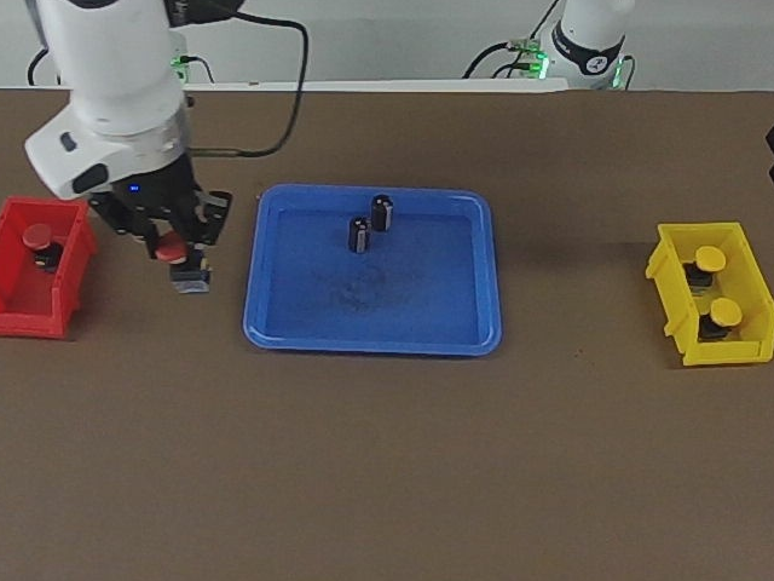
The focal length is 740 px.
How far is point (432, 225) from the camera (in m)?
1.083
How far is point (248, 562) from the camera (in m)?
0.815
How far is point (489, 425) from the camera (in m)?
0.914
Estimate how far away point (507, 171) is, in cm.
115.0
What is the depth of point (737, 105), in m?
1.244
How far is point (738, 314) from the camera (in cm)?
92.2
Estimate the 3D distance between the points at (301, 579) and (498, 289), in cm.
43.7
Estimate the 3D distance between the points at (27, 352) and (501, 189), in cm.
70.4
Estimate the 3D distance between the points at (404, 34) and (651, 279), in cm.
112.3
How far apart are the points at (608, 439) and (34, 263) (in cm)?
77.9
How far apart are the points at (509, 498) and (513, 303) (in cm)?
26.3
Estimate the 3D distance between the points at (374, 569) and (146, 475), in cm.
28.3
